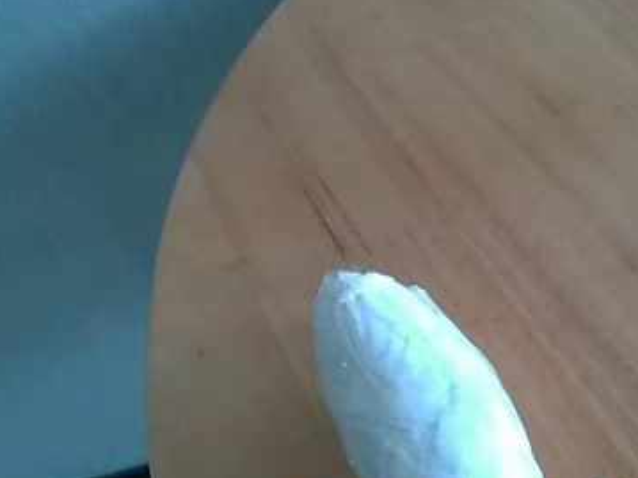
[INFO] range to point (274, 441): 22.1 cm.
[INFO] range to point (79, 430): 85.0 cm.
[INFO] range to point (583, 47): 29.3 cm.
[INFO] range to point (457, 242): 25.0 cm.
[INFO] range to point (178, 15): 46.8 cm.
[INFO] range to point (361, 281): 18.9 cm.
